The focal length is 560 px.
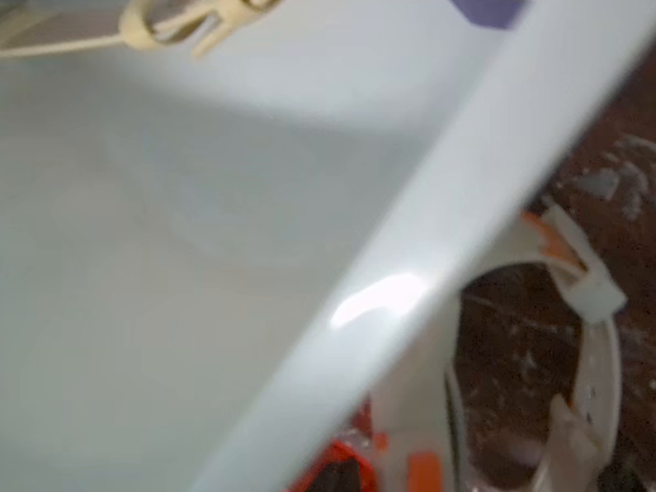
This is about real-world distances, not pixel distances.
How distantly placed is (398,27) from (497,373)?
6.4 cm

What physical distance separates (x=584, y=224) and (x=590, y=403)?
0.029m

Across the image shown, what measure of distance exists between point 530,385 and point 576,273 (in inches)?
1.13

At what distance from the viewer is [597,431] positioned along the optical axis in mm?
93

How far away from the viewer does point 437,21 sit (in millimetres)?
89

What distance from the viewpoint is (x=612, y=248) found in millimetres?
89

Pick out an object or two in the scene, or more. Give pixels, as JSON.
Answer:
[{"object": "white-and-orange watch", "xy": [417, 432]}]

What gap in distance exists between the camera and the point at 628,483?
0.082 m

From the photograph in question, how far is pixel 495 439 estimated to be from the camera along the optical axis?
113mm

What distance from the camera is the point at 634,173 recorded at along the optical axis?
8.3cm

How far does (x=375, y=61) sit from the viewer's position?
0.097 meters

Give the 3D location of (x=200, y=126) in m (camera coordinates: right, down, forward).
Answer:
(-0.024, -0.023, 0.122)

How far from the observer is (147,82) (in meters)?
0.124

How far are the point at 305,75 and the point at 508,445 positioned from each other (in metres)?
0.079

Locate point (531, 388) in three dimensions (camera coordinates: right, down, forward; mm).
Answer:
(40, 26, 105)
